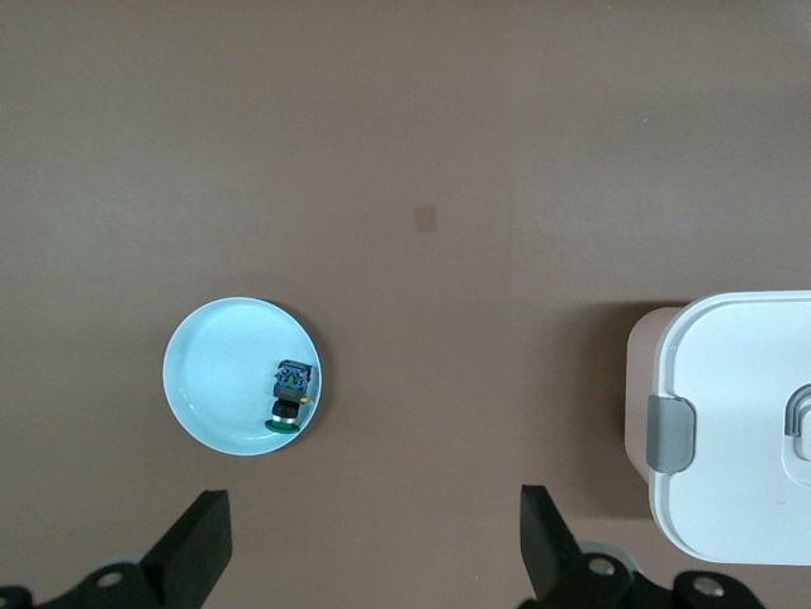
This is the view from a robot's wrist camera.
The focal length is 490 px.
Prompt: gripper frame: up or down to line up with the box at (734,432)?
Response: down

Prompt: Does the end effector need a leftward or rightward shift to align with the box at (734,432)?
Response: right

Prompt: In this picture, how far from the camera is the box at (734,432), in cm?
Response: 40.9 cm

